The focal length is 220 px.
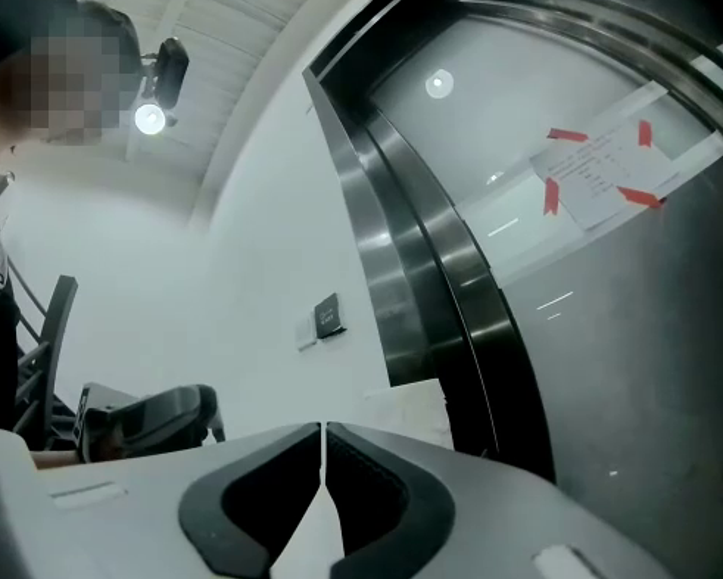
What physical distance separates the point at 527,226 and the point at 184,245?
4.417 m

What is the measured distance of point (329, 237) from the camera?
61.6cm

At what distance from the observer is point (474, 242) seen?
1.699 feet

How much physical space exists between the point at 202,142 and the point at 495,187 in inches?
207.92

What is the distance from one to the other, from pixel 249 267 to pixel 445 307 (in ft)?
3.153

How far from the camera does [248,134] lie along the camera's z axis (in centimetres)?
309.8

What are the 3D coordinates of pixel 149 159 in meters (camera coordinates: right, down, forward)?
(-4.258, -2.921, 3.134)

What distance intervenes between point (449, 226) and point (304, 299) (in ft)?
1.448

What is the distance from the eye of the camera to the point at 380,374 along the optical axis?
0.387 metres

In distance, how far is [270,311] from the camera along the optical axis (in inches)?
29.88

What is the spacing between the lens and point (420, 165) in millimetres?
673

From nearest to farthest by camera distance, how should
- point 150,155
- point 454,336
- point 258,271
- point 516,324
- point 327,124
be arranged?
point 516,324 < point 454,336 < point 327,124 < point 258,271 < point 150,155

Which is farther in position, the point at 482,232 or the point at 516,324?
the point at 482,232

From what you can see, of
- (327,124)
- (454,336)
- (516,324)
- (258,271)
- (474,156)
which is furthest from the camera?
(258,271)

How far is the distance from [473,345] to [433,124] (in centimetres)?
72.7

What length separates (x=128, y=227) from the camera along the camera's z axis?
250.9cm

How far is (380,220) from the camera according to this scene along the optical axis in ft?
1.379

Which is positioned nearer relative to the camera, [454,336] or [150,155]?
[454,336]

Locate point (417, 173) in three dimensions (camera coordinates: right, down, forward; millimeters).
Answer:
(180, -366, 673)

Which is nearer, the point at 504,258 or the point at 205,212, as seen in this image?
the point at 504,258

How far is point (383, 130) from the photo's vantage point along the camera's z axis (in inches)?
33.29

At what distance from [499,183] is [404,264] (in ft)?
1.247

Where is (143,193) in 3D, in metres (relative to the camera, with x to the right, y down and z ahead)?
(-3.960, -1.968, 2.891)
